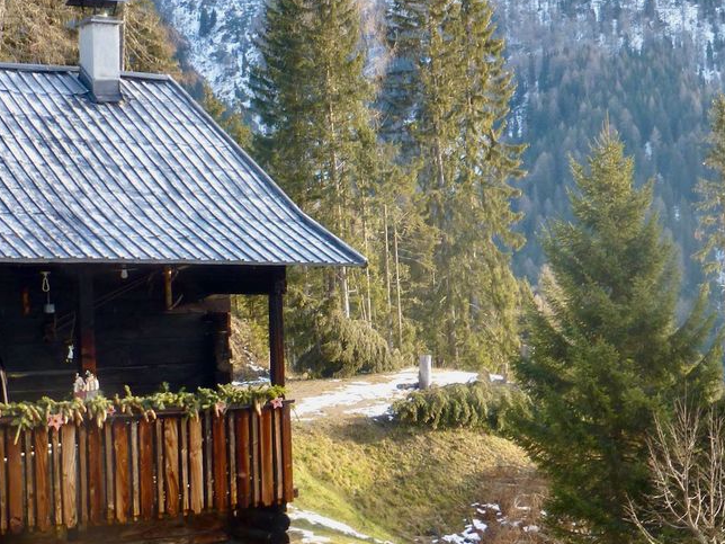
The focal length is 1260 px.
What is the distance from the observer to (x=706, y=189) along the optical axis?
174 ft

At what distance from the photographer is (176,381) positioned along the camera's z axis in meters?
17.1

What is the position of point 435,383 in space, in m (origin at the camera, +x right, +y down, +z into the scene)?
(2.06, 3.16, 35.78)

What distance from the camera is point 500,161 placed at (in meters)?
48.2

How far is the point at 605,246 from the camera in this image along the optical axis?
2669 cm

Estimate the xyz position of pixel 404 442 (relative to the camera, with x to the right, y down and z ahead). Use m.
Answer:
(1.12, 4.49, 33.31)

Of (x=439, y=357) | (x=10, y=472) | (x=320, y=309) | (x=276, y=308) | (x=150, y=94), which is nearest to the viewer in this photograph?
(x=10, y=472)

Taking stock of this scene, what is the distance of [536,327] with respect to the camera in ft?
90.3

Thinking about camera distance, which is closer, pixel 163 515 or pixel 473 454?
pixel 163 515

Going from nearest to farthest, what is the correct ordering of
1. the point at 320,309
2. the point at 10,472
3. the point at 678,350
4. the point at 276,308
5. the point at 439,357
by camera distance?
the point at 10,472, the point at 276,308, the point at 678,350, the point at 320,309, the point at 439,357

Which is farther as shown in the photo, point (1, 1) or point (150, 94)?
point (1, 1)

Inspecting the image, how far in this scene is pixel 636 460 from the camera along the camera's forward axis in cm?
2478

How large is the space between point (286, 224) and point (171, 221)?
57.3 inches

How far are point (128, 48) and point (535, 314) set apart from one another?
16.9m

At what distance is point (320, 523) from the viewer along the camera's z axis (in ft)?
88.3

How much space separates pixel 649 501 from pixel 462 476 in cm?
855

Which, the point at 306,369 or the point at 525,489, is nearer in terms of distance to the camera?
the point at 525,489

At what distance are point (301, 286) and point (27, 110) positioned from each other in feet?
71.8

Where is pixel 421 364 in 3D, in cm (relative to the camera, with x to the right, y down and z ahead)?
(168, 263, 3593)

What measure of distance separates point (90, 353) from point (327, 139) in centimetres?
2654

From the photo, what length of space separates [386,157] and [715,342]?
20130 mm

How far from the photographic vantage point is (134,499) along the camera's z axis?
13574 mm

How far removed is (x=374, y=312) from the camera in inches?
1756
